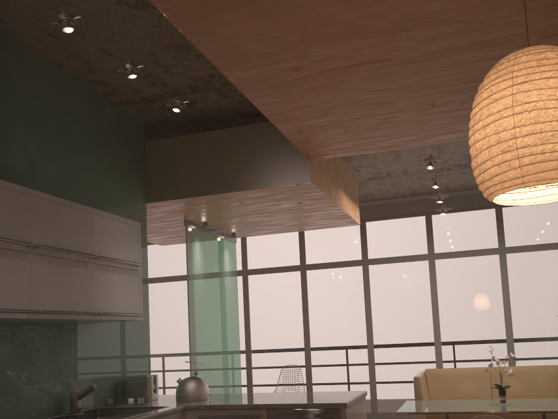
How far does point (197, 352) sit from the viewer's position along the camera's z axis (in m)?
5.94

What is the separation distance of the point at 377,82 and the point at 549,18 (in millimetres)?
953

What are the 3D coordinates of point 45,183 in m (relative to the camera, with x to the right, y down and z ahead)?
(-1.62, -0.18, 4.08)

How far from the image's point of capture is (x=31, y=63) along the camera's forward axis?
4.15 meters

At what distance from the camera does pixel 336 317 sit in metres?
8.97

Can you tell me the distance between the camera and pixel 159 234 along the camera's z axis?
684cm

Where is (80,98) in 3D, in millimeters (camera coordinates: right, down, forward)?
(-1526, -845, 4611)

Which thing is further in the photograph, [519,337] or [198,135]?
[519,337]

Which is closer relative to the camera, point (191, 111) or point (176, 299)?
point (191, 111)

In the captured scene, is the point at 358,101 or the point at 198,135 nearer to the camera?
the point at 358,101

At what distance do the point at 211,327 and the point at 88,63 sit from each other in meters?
3.12

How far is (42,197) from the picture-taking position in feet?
11.4

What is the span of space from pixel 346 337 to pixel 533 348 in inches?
108

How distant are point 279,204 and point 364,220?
3789 millimetres

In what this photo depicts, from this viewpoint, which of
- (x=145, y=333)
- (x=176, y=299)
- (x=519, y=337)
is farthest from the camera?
(x=176, y=299)

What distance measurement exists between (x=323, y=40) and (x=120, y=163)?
8.62ft

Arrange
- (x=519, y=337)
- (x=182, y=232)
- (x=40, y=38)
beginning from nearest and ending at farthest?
(x=40, y=38), (x=182, y=232), (x=519, y=337)

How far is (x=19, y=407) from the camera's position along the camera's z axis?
353cm

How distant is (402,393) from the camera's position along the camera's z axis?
8.42 meters

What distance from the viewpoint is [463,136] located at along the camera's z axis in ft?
14.5

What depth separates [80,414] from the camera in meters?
3.86

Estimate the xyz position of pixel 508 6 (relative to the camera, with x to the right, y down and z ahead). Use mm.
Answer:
(1040, -910, 2709)

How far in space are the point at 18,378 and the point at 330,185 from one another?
3.16m
